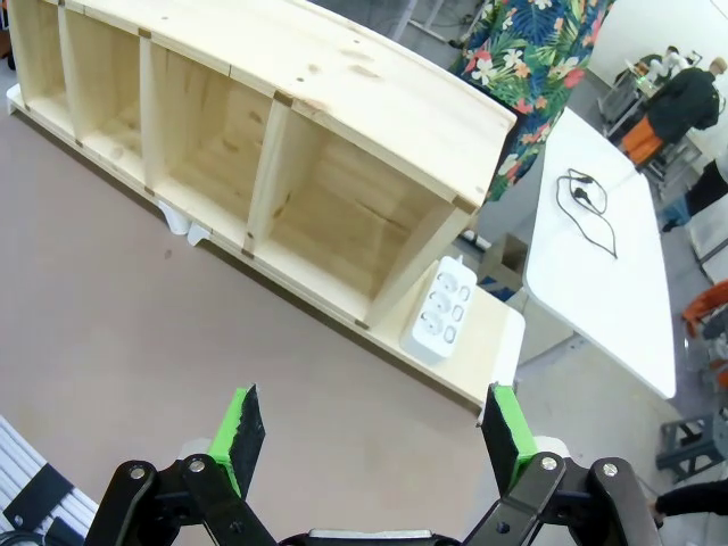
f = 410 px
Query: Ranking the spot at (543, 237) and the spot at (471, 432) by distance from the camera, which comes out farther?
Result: The spot at (543, 237).
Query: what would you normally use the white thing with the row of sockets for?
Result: it's for plugging in several electrical devices at once.
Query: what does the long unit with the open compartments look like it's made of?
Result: pale, unfinished wood
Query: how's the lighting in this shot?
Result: bright and fairly even
